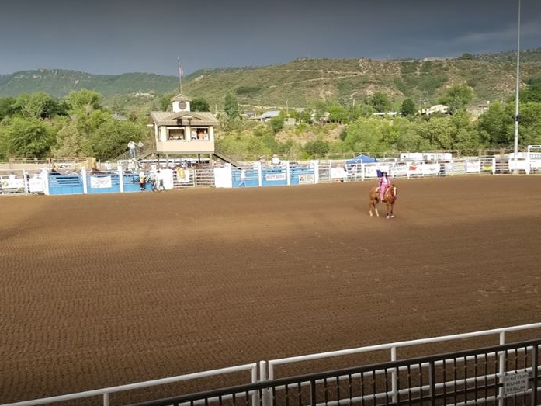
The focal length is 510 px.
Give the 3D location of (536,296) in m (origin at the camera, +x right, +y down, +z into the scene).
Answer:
(5.40, 1.91, 10.14)

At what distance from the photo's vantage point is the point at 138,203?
91.4 feet

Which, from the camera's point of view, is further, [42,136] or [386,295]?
[42,136]

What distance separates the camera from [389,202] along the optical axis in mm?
21221

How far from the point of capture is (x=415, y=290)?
1079 centimetres

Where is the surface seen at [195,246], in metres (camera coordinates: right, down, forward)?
(-2.39, 1.38, 16.12)

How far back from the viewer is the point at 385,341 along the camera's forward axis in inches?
317

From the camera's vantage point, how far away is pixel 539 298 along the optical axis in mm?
10026

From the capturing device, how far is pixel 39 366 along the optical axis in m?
7.43

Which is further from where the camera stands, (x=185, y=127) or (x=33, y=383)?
(x=185, y=127)

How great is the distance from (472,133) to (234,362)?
72051mm

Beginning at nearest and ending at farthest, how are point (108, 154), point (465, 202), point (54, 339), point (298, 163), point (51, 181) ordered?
1. point (54, 339)
2. point (465, 202)
3. point (51, 181)
4. point (298, 163)
5. point (108, 154)

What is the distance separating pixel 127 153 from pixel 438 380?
57.5m

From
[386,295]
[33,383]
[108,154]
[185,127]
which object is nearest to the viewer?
[33,383]

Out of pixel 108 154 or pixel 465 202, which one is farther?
pixel 108 154

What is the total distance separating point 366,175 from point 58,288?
34.6 metres

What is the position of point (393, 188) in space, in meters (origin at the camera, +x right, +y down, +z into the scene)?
(5.23, -0.63, 21.42)

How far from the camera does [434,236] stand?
16.8 metres

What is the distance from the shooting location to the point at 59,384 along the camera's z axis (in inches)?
269

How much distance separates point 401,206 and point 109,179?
2106 centimetres

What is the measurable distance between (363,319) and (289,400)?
3.08 meters

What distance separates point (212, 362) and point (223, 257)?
711 cm

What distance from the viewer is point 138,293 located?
11096 millimetres
